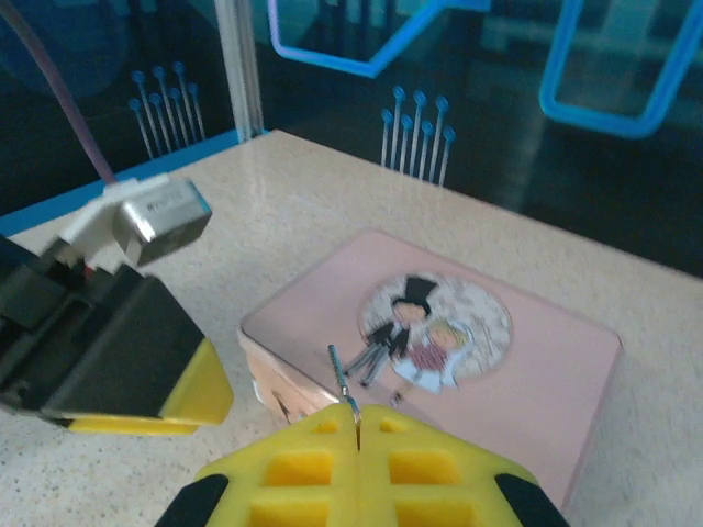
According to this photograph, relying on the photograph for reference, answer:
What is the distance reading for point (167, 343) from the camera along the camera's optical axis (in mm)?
174

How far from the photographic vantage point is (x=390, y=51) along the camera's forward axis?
2.037ft

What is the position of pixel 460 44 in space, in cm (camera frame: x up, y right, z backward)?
(29.0, 14.0, -55.4)

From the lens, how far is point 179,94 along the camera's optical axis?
75.0 centimetres

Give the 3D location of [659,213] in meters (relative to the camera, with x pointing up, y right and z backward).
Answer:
(0.064, 0.361, -0.502)

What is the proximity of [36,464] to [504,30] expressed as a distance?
2.092 feet

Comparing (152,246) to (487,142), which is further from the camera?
(487,142)

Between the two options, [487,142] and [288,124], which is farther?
[288,124]

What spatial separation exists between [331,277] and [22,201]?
0.545 meters

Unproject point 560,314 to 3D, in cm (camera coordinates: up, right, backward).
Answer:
(-3.7, 16.4, -33.8)

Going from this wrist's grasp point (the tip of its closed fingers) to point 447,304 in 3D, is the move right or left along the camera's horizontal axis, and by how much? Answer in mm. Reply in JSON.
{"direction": "right", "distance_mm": 74}

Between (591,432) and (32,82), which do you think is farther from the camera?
(32,82)

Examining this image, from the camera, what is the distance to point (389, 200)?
64.0cm

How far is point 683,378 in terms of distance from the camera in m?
0.397

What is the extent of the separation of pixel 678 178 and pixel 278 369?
0.481m

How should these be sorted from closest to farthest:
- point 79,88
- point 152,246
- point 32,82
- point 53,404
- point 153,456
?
point 53,404
point 152,246
point 153,456
point 32,82
point 79,88

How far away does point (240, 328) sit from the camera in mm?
323

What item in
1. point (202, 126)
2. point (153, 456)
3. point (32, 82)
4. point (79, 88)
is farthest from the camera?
point (202, 126)

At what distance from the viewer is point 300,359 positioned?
301 mm

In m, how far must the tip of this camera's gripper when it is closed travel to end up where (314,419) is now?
0.015

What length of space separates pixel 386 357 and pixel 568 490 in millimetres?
132

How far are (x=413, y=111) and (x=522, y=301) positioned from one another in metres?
0.398

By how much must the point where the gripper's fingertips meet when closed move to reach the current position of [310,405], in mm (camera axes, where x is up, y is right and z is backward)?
(-63, -32, -212)

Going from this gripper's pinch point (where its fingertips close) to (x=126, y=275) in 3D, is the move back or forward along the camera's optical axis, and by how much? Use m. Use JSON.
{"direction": "forward", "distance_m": 0.081}

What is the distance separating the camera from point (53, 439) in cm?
34.0

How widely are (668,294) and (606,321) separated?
0.331 feet

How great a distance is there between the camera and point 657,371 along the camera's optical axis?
0.402m
